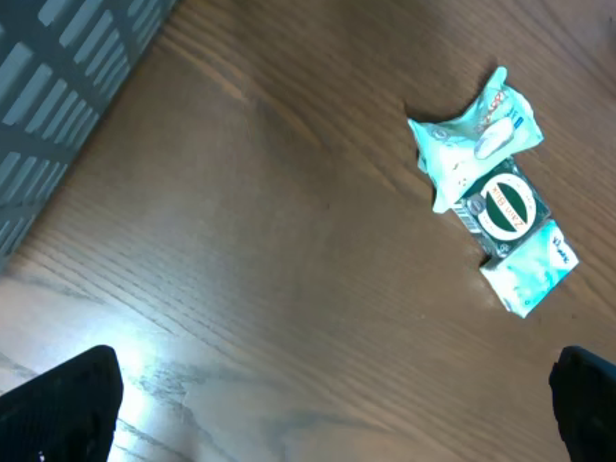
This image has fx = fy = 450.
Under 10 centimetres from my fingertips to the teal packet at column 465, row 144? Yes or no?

No.

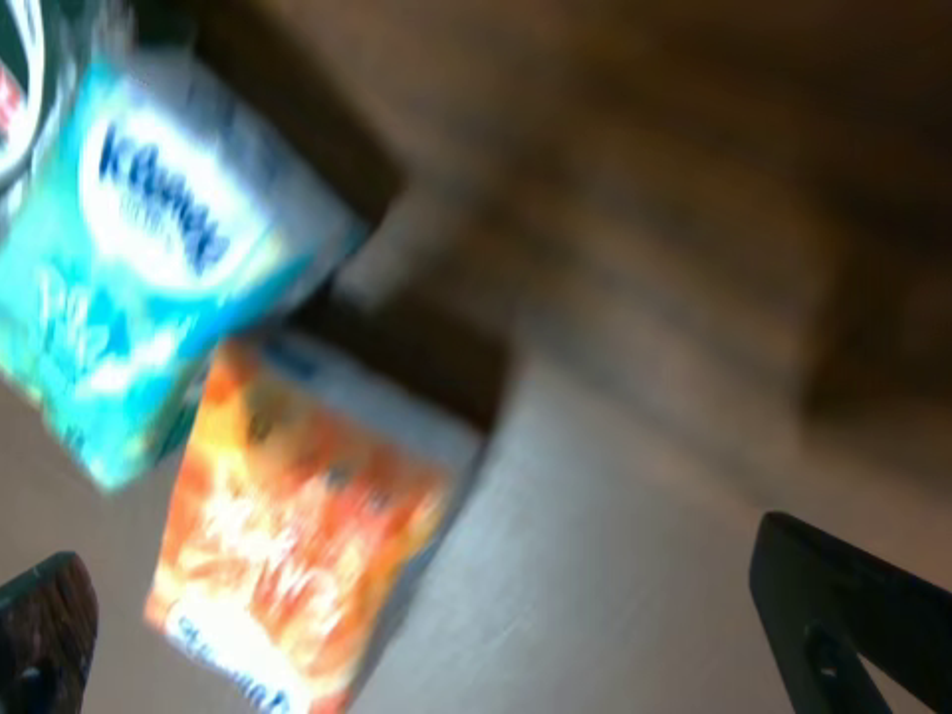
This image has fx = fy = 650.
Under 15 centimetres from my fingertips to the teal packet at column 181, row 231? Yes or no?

Yes.

